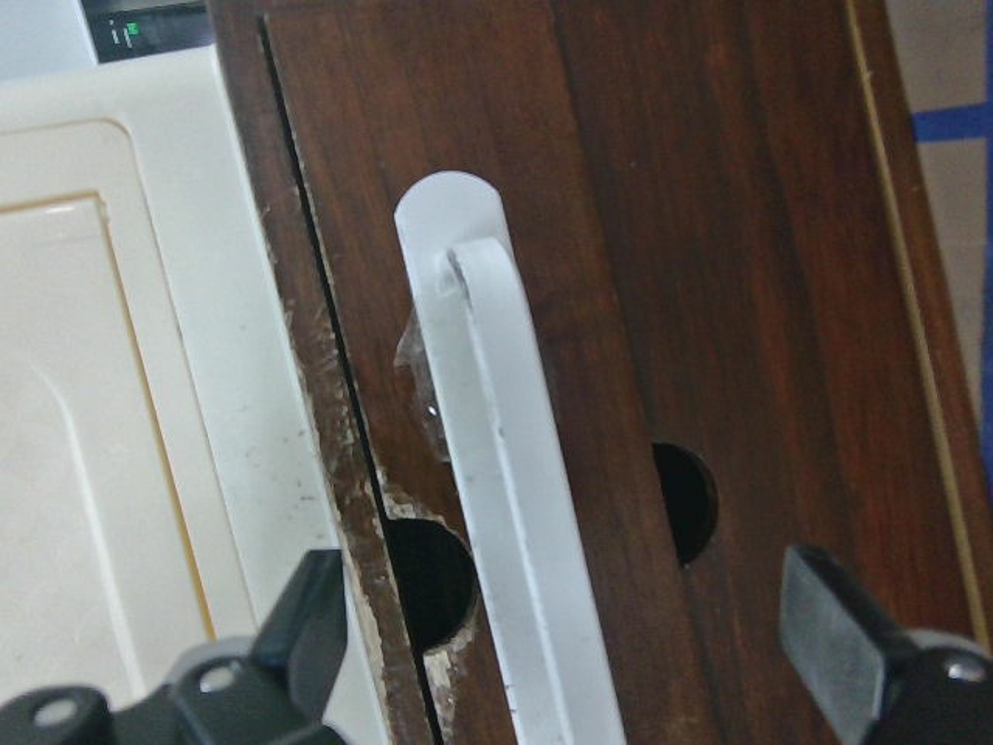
From the end effector fingertips to the long white bar handle @ (x=470, y=301) it is 2.3 in.
